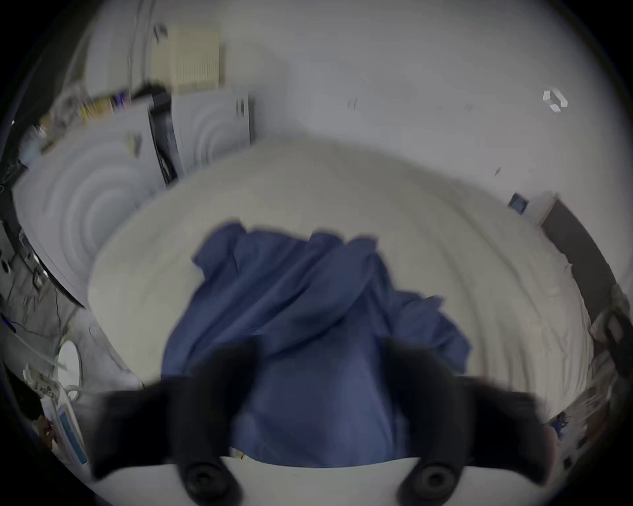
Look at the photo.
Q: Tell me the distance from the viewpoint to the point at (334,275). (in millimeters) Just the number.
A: 240
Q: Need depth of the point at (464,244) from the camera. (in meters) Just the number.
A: 0.362
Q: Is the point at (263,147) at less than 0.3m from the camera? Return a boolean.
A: false
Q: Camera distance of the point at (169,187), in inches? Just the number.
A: 15.2
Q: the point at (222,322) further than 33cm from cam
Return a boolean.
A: false
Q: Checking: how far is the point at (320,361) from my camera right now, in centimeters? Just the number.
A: 18.7
